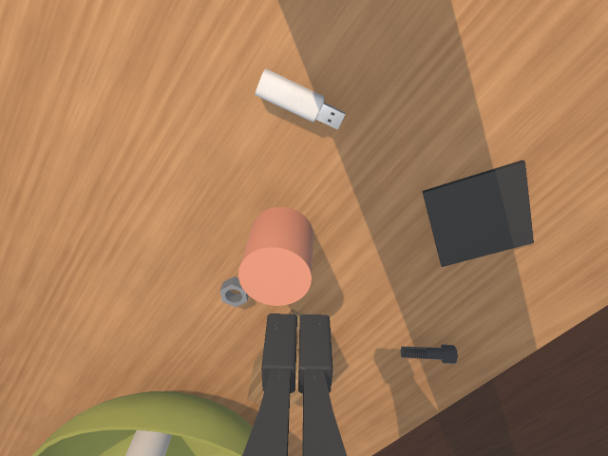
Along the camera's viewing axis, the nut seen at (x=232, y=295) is 25.2 cm out.
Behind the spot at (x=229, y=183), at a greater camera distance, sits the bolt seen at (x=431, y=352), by 4.8 cm.
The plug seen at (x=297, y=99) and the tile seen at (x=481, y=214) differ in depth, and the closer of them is the plug.
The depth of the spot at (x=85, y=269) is 25.0 cm.
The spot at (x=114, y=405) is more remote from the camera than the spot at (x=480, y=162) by 5.5 cm.
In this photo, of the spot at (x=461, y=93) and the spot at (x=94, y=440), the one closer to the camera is the spot at (x=461, y=93).
